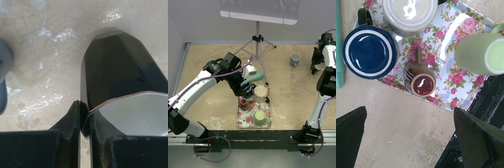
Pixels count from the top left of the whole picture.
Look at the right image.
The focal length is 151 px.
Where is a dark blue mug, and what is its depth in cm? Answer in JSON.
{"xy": [369, 51], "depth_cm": 22.6}
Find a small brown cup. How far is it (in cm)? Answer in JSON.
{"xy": [421, 82], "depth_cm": 24.5}
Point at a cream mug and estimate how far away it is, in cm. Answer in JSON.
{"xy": [409, 14], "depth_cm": 21.9}
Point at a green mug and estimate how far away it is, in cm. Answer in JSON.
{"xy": [484, 52], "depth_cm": 23.4}
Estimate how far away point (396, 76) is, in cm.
32.6
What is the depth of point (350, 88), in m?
0.32
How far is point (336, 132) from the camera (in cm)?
9.2
